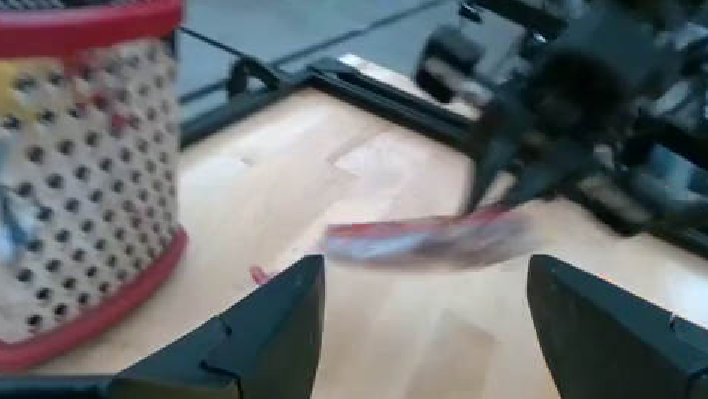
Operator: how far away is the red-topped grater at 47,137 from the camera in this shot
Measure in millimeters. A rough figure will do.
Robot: around 218 mm
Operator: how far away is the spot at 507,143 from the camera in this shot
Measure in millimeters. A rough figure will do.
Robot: around 289 mm
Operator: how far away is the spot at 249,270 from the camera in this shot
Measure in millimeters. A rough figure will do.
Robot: around 391 mm
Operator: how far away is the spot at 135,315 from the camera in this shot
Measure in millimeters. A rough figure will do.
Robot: around 337 mm
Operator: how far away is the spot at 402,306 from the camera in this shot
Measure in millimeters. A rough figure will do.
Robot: around 396 mm
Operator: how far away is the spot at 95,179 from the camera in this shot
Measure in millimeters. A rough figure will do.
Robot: around 249 mm
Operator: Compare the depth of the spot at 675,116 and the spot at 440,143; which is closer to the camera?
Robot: the spot at 440,143
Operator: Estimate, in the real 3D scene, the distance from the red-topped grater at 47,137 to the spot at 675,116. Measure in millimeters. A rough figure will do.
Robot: around 870 mm
